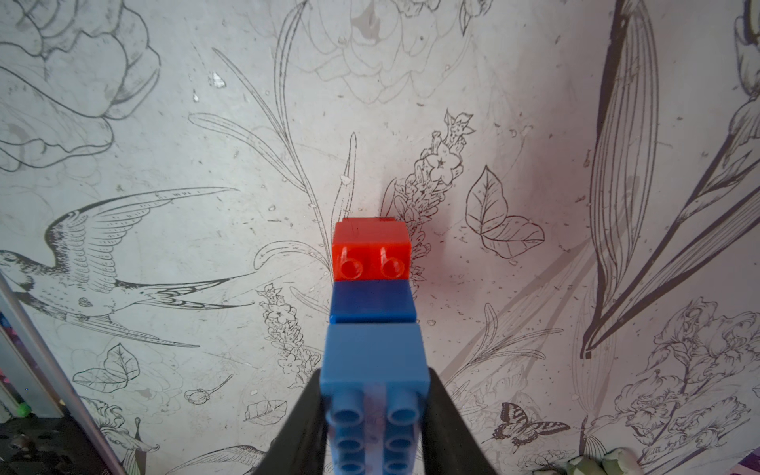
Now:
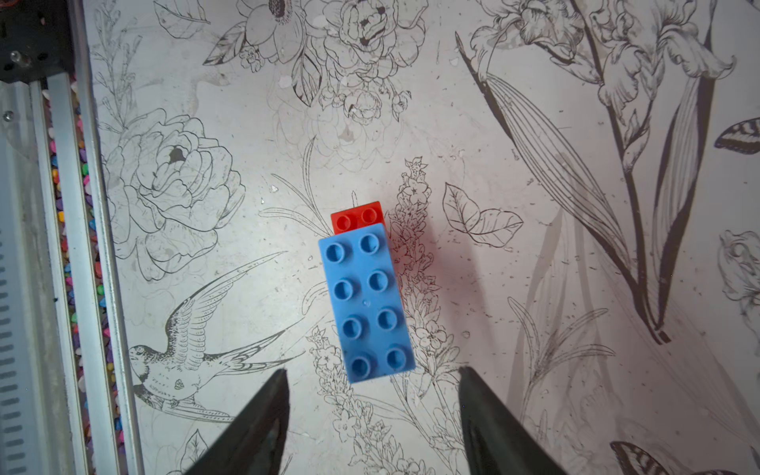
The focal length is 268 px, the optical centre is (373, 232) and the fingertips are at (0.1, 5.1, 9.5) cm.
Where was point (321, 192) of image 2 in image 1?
[302, 116]
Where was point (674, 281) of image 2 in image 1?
[629, 322]
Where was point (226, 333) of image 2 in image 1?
[146, 264]
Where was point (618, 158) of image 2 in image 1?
[683, 203]
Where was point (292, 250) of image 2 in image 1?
[246, 191]
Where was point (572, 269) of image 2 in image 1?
[558, 295]
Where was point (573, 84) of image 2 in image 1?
[726, 82]
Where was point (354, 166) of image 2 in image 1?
[366, 91]
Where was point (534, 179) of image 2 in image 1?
[586, 197]
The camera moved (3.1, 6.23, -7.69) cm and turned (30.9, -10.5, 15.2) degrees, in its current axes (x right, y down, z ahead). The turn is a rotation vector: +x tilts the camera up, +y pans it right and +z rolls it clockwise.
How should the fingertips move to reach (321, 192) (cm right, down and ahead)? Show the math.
In image 1: (302, 116)
Lens distortion: small
Without the rotation = (302, 116) rotated by (-30.9, 10.5, -15.2) degrees = (349, 281)
Parallax in y = 281 − 192 = 89 px
Pixels from centre = 281 − 232 = 49 px
Depth = (focal length × move down − pixels from centre × move ahead) / parallax = (268 × 6.23 − 49 × (-7.69)) / 89 = (1669.64 − (-376.81)) / 89 = 2046.45 / 89 = 23.0 cm
Right of the camera = (x − centre x) × depth / focal length = (321 − 373) × 23.0 / 268 = -4.5 cm
Down from the camera = (y − centre y) × depth / focal length = (192 − 232) × 23.0 / 268 = -3.4 cm
From the fingertips = (right, down, depth) − fingertips = (-4.5, -3.4, 23.0) − (0.1, 5.1, 9.5) = (-4.6, -8.5, 13.5) cm
Is that point where the fingertips would close? no
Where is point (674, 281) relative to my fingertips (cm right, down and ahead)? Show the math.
In image 1: (629, 322)
Lens distortion: small
Without the rotation = (629, 322) rotated by (-30.9, 10.5, -15.2) degrees = (946, 456)
Parallax in x = 946 − 674 = 272 px
Pixels from centre = 946 − 373 = 573 px
Depth = (focal length × move right − pixels from centre × move ahead) / parallax = (268 × 3.1 − 573 × (-7.69)) / 272 = (830.8 − (-4406.37)) / 272 = 5237.17 / 272 = 19.3 cm
Right of the camera ≈ 21.8 cm
Down from the camera ≈ 3.3 cm
From the fingertips = (right, down, depth) − fingertips = (21.8, 3.3, 19.3) − (0.1, 5.1, 9.5) = (21.7, -1.8, 9.8) cm
Is that point where the fingertips would close? no
